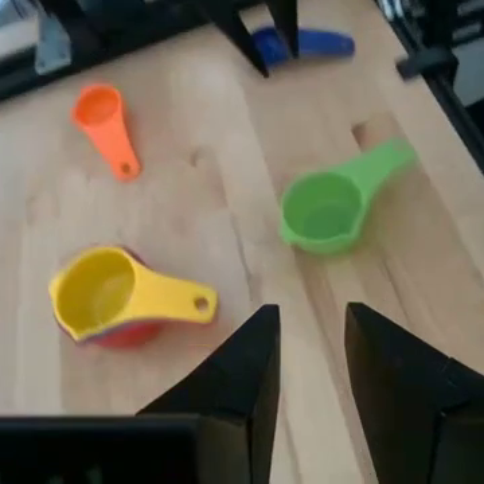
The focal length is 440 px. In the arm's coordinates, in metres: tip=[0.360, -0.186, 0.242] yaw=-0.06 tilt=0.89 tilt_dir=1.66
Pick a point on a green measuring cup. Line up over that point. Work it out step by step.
Green measuring cup: at (330, 195)
Spot straight below the gripper: (356, 436)
Gap right in the picture ≈ -0.004 m
Gap up in the picture ≈ 0.200 m
Picture right, in the arm's axes = (cos(yaw), sin(yaw)) = (cos(-0.06), sin(-0.06)) = (0.998, -0.060)
Picture up, in the arm's axes = (-sin(yaw), cos(yaw)) = (0.060, 0.998)
Move = gap right × picture right + gap up × picture up = -0.004 × (0.998, -0.060) + 0.200 × (0.060, 0.998) = (0.008, 0.200) m
New position = tip + move = (0.360, -0.186) + (0.008, 0.200) = (0.368, 0.014) m
Length of the move = √(0.008² + 0.200²) = 0.200 m
Lined up before the move (within 0.02 m)? 0.200 ≥ 0.02, so no
